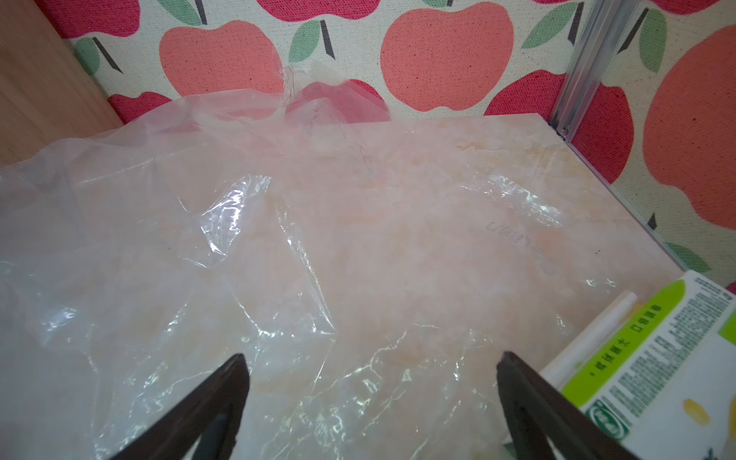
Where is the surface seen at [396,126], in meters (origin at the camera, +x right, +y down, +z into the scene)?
(0.045, -0.141, 0.393)

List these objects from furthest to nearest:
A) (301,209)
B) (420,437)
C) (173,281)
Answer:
(301,209)
(173,281)
(420,437)

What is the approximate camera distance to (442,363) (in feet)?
0.56

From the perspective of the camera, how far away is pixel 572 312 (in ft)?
0.62

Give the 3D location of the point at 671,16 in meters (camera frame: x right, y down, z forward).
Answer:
(0.335, -0.214, 0.282)

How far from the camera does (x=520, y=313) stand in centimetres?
19.0

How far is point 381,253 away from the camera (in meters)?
0.23

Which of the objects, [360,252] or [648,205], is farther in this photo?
[648,205]

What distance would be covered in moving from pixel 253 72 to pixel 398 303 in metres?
0.40

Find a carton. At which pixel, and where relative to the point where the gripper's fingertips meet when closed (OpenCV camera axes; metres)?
(653, 358), offset (0.138, 0.010, 0.029)

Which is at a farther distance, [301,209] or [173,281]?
[301,209]

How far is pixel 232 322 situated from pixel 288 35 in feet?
1.20

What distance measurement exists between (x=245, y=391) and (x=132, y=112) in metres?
0.55

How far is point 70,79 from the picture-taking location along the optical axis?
0.37 metres

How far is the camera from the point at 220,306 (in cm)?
20.7

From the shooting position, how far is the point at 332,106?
0.42m

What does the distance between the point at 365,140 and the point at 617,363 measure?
1.078 feet

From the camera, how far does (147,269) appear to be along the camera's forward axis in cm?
23.7
